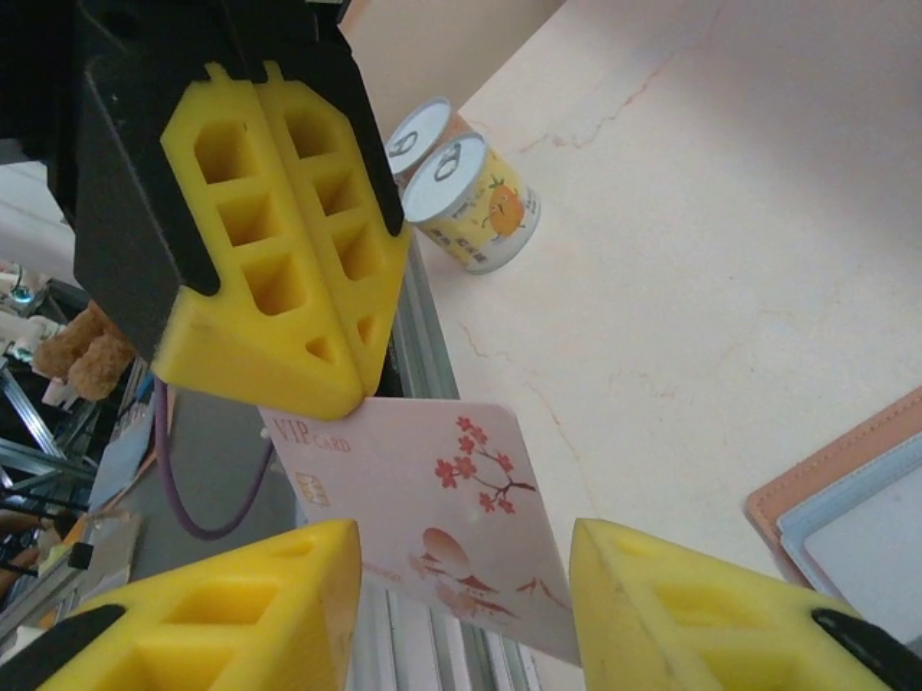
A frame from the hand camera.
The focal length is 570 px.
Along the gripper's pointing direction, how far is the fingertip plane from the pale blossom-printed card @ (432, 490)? 1.5 cm ahead.
